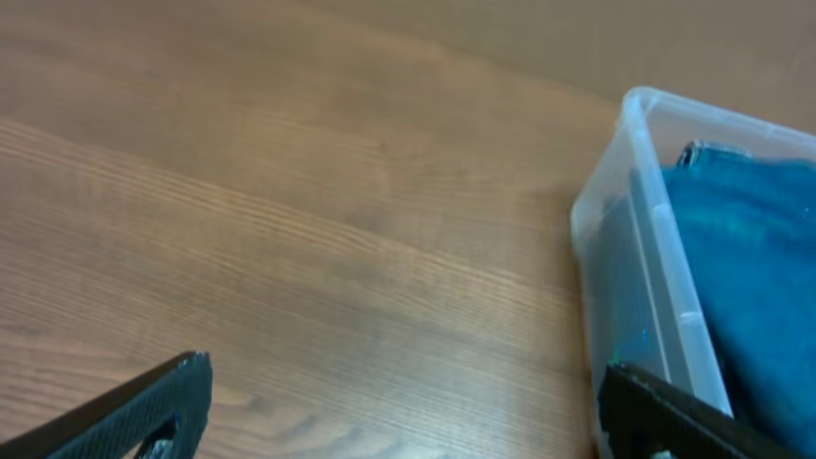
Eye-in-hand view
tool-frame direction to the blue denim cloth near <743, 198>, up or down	down
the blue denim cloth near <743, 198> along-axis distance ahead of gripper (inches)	9
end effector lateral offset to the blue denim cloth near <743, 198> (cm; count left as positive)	-26
